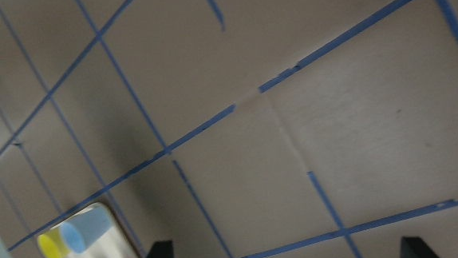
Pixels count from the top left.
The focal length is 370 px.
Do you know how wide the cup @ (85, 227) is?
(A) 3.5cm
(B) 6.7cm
B
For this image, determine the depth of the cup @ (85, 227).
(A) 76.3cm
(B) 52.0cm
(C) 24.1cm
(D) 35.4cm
A
